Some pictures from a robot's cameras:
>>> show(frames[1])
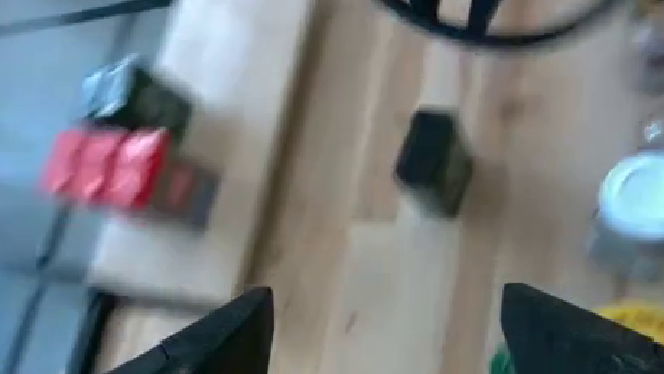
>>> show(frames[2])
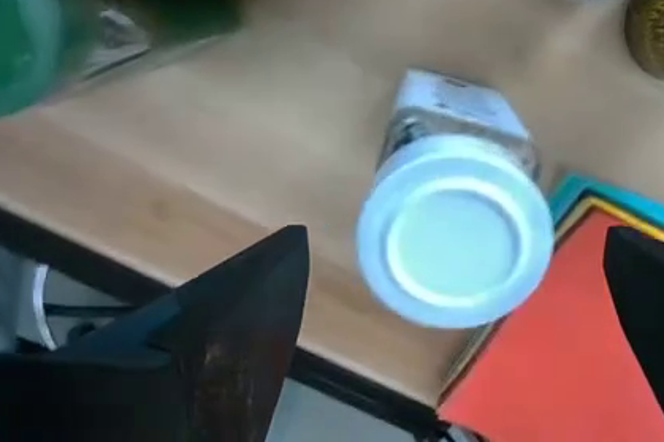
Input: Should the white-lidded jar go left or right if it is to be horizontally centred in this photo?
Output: left
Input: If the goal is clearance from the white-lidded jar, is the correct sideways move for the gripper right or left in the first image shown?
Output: left
